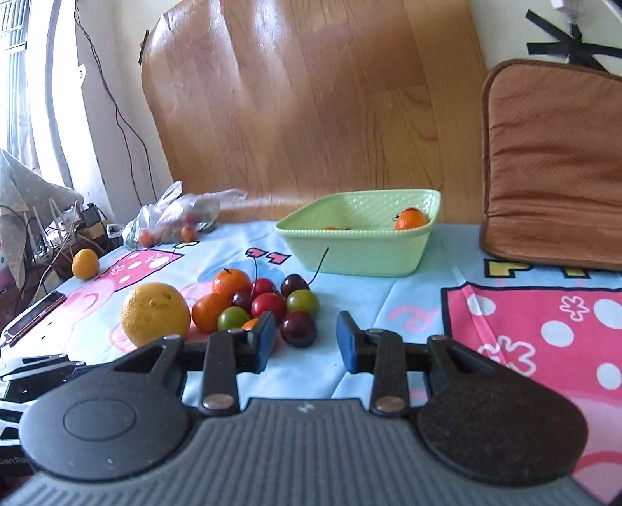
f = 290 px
Q1. Range to point <135, 72>? No need to be exact. Tell me briefly.
A1. 628 millimetres, roughly.

Q2. I'd like to know the distance between point <370, 241> and point <90, 306>. No need to be exact. Tell me briefly.
A2. Roughly 412 millimetres.

Q3. Looking at this photo, would you say point <304, 443> is nearer to the camera than point <323, 79>? (Y/N)
A3. Y.

